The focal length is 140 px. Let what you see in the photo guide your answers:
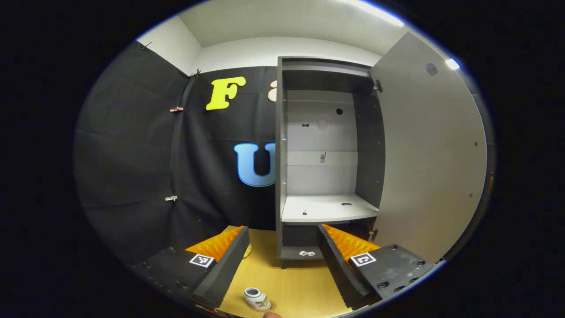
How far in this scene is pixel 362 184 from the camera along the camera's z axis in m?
0.57

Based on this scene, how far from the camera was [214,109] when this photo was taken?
2.748 ft

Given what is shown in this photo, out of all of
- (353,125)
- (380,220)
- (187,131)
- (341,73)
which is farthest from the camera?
(187,131)

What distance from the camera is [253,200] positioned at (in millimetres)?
859

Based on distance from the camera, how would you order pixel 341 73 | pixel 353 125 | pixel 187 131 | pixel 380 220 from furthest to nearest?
pixel 187 131
pixel 353 125
pixel 341 73
pixel 380 220

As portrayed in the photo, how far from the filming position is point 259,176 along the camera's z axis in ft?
2.80

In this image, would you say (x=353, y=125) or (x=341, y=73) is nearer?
(x=341, y=73)

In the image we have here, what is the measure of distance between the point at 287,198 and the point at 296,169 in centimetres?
15.8

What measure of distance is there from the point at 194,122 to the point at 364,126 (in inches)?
40.71

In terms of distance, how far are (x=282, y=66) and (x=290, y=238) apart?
79.9 cm

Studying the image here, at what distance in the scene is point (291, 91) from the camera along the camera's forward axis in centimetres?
65.8

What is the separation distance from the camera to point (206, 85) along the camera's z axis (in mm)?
826

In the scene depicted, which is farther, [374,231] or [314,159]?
[314,159]

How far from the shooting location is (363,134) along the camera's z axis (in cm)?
55.5

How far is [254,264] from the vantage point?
18.56 inches

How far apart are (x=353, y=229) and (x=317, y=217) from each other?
324mm

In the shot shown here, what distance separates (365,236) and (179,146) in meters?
1.22

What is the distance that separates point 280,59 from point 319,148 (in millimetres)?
481

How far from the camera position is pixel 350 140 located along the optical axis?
643 mm

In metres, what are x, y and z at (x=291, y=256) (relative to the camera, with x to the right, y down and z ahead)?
(0.038, 0.412, 0.416)

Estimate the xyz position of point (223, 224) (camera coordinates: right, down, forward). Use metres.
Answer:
(-0.423, 0.531, 0.882)

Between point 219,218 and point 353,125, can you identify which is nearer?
point 353,125

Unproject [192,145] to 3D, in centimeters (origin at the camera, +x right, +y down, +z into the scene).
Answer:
(-60.9, -12.0, 82.6)
